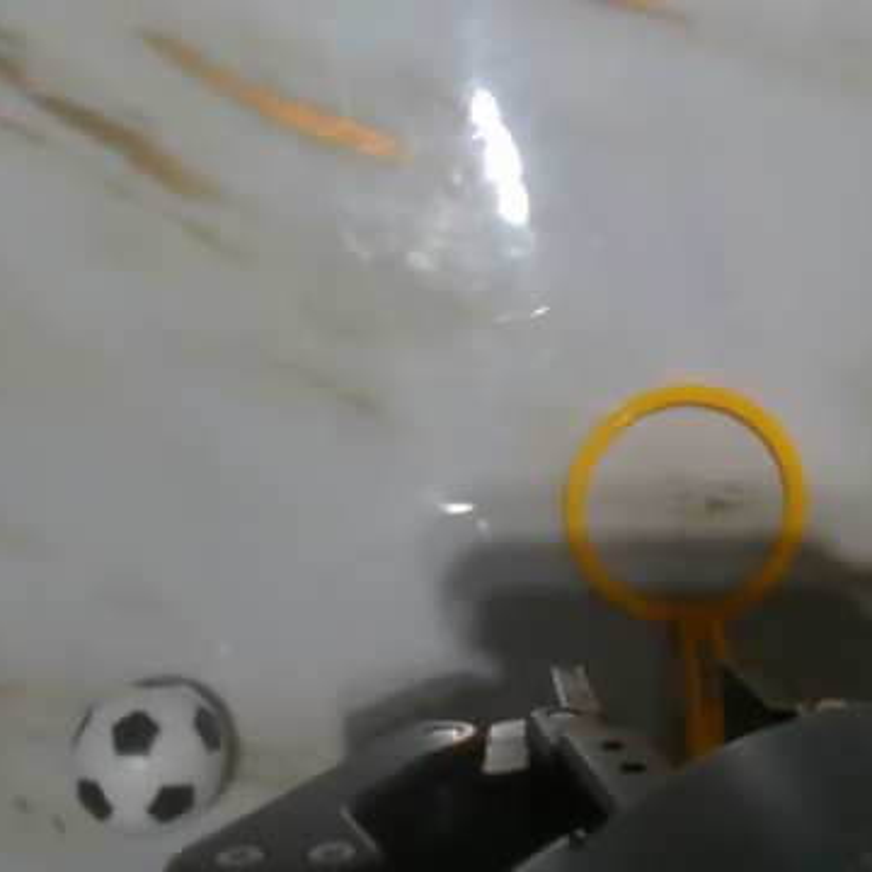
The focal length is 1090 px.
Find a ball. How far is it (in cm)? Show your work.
Pixel: (153, 735)
Edge pixels: (77, 761), (229, 753)
Apparent size = sqrt((229 - 77)^2 + (761 - 753)^2) = 152 px
Physical size: about 3.4 cm
Distance = focal length * physical size / apparent size = 1090 * 3.4 / 152 = 24.4 cm
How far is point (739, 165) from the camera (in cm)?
26.8
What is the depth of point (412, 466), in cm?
27.4
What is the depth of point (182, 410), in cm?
27.3
